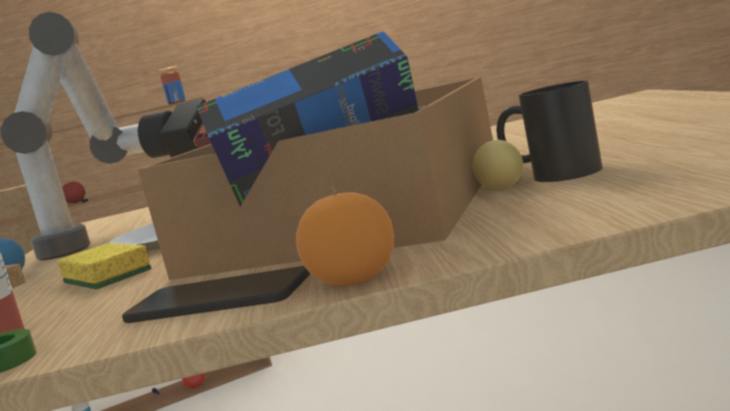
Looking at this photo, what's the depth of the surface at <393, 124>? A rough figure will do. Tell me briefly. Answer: 69cm from the camera.
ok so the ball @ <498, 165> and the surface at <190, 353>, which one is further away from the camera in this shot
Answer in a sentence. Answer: It would be the ball @ <498, 165>.
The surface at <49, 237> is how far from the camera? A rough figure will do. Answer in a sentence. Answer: The depth is 109cm.
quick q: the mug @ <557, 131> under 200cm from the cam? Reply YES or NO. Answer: YES
